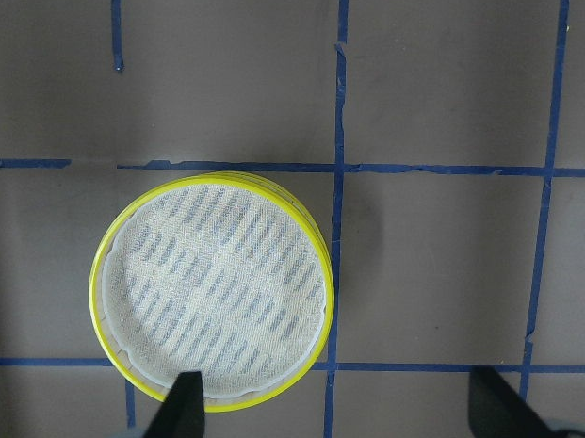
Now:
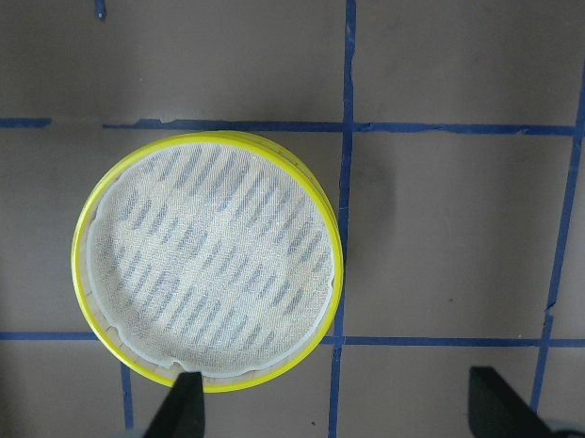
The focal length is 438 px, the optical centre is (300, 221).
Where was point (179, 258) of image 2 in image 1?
[185, 287]
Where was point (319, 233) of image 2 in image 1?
[313, 264]
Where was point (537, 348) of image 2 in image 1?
[519, 374]
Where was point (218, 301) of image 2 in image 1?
[220, 327]
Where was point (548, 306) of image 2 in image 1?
[528, 334]
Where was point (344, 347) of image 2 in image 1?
[337, 372]
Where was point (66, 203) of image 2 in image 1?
[81, 237]
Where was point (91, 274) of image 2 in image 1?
[105, 301]
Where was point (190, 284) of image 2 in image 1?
[195, 312]
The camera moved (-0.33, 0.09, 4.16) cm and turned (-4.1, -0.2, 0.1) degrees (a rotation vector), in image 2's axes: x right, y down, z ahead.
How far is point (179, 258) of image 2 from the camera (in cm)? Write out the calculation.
Same point in image 1: (185, 287)
Lens distortion: small
Without the rotation = (185, 287) rotated by (4.1, 0.2, -0.1) degrees = (188, 255)
Shift in x = 188 - 179 = 9 px, too small to triangulate
Depth: about 38.6 cm
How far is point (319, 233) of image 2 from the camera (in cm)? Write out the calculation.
Same point in image 1: (313, 264)
Lens distortion: small
Without the rotation = (313, 264) rotated by (4.1, 0.2, -0.1) degrees = (315, 233)
Shift in x = 315 - 319 = -4 px, too small to triangulate
Depth: about 37.7 cm
